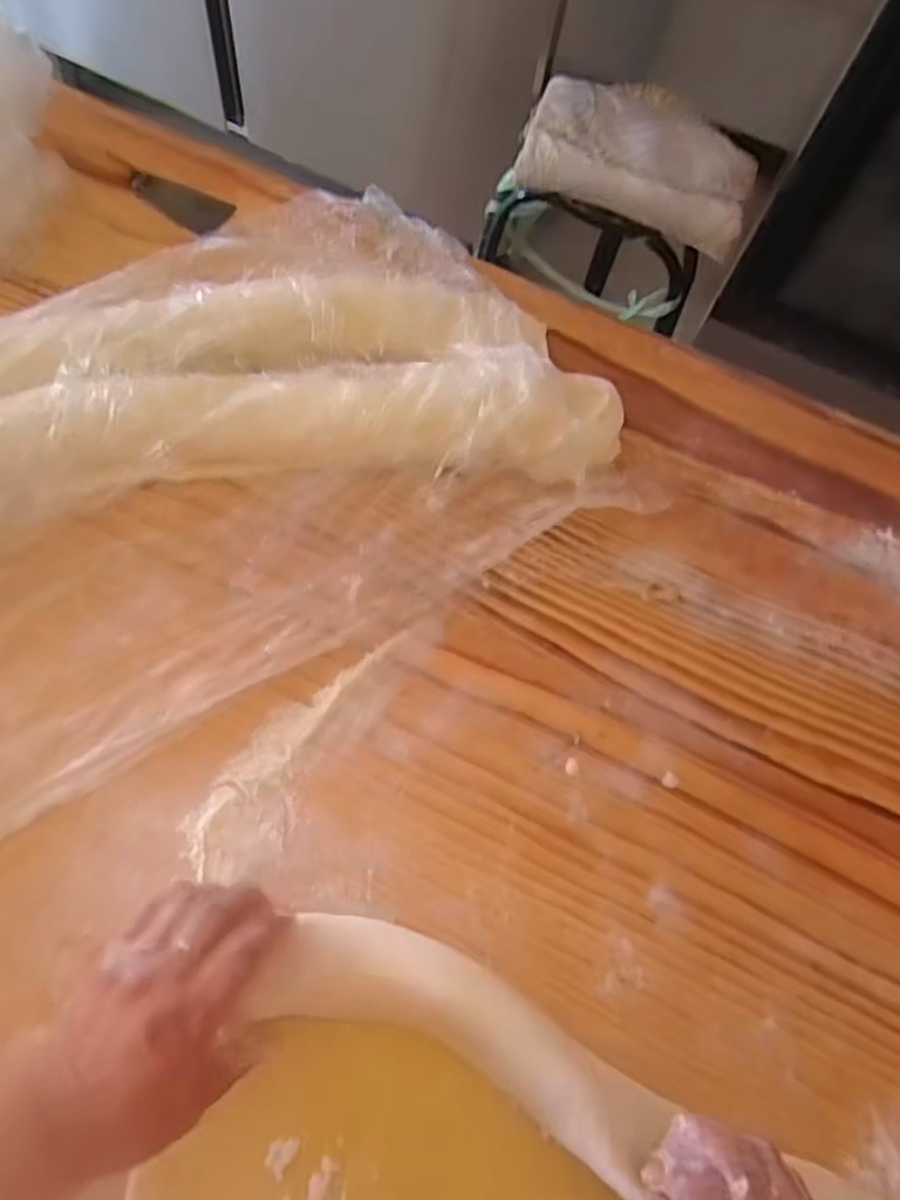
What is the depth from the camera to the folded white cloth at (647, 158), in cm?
100.6
